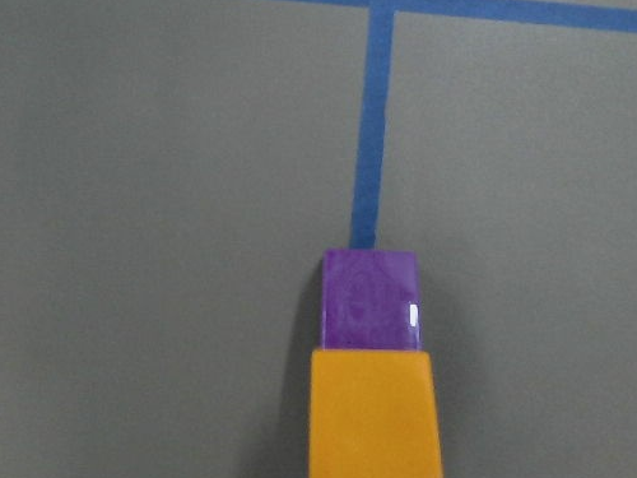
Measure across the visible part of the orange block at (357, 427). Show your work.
Real size ≈ 3.3 cm
Edges: (310, 427), (437, 427)
Apparent size = 437 − 310 = 127 px
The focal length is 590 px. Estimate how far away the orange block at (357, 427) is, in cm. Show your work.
Distance = focal length × real size / apparent size = 590 × 3.3 / 127 = 15.3 cm
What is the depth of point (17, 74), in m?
0.23
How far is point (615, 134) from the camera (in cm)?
22.7
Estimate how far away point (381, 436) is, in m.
0.15
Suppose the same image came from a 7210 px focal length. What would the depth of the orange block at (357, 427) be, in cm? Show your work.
Distance = focal length × real size / apparent size = 7210 × 3.3 / 127 = 187.3 cm
